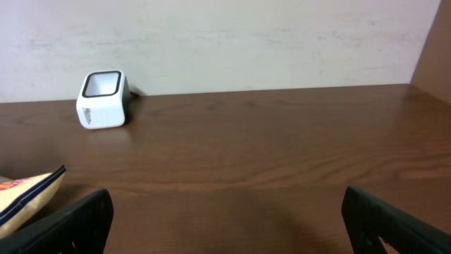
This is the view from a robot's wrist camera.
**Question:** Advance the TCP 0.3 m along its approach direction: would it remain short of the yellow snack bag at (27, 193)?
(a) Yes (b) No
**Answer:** (b)

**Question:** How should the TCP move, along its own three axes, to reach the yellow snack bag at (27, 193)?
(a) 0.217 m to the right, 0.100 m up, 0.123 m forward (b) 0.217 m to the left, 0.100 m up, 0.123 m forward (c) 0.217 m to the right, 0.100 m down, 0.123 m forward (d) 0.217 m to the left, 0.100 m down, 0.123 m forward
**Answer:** (d)

